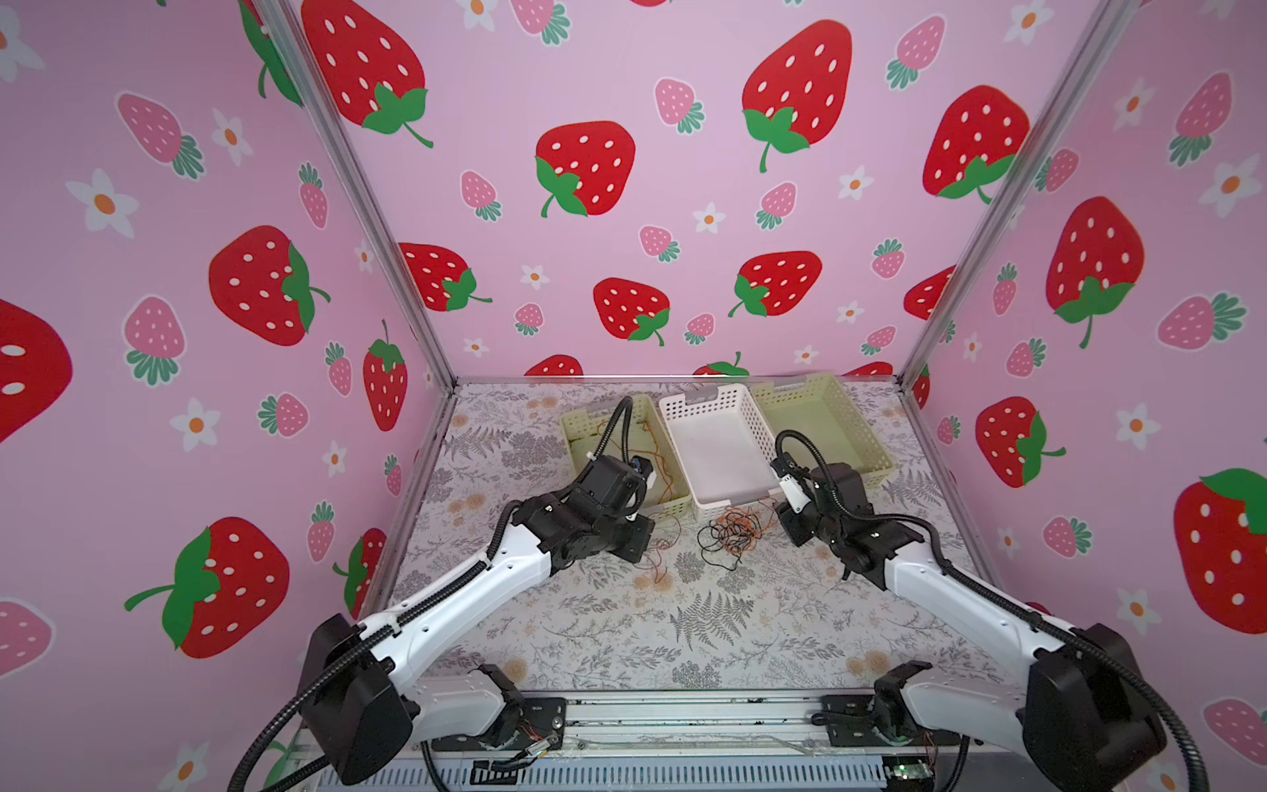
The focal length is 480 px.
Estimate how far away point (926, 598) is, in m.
0.549
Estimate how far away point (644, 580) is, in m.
0.907
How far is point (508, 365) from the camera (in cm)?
123.6
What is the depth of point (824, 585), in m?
0.896
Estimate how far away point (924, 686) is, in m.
0.619
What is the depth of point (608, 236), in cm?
97.7
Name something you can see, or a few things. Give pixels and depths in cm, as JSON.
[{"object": "white perforated basket", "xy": [726, 459], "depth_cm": 114.0}]
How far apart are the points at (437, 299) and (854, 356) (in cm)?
101.3
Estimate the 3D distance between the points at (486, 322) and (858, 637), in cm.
100.6
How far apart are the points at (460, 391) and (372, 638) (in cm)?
89.0
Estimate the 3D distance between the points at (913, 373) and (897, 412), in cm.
13.5
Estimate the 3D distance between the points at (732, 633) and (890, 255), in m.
0.827
